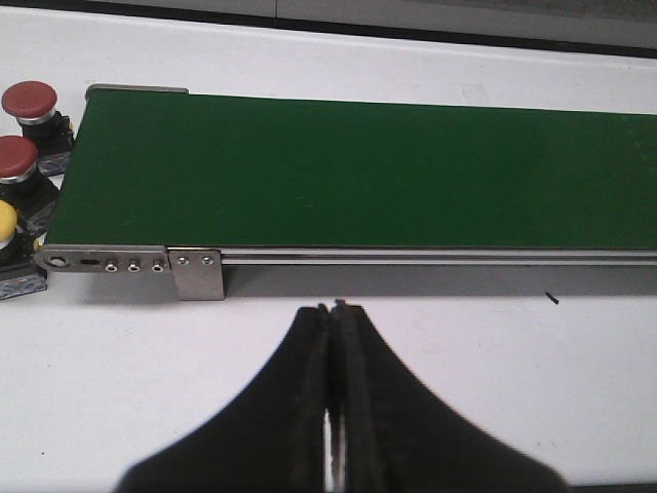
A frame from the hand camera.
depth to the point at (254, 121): 40.5 centimetres
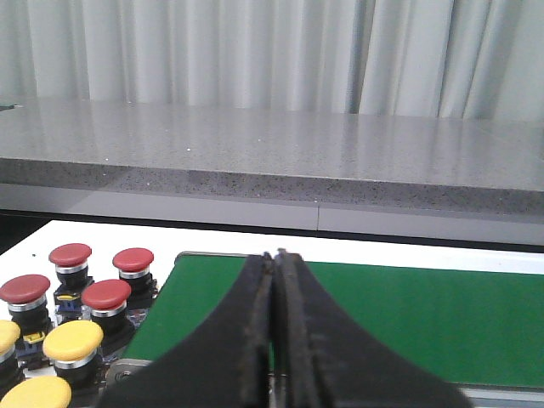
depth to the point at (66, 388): 25.7 centimetres
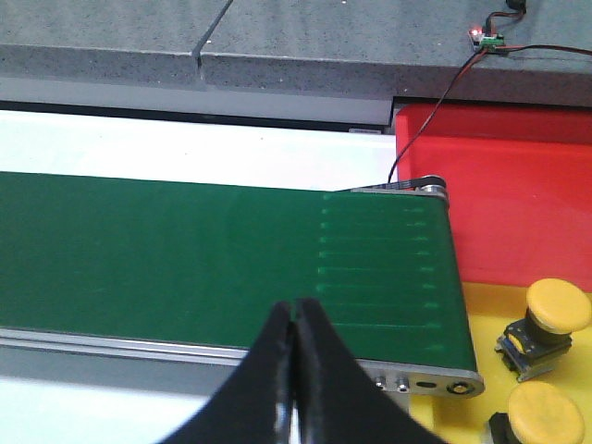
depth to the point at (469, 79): 48.0 centimetres
